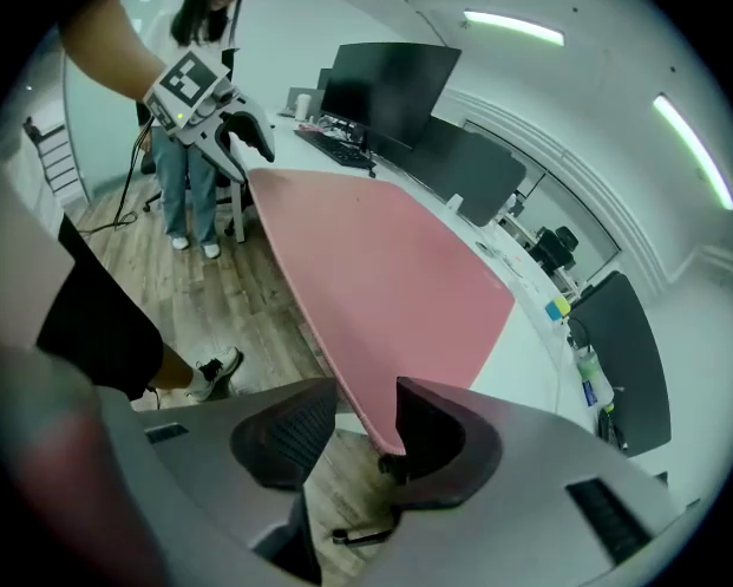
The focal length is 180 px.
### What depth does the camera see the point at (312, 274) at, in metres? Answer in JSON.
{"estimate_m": 0.162}

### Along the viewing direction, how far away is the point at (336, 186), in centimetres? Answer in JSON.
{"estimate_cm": 31.1}

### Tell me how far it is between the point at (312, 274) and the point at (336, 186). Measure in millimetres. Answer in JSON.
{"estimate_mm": 241}

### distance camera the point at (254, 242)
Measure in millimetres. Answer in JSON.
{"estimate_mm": 1153}

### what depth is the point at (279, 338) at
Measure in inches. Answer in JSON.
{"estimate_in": 33.4}

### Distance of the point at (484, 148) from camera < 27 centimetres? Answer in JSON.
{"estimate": false}

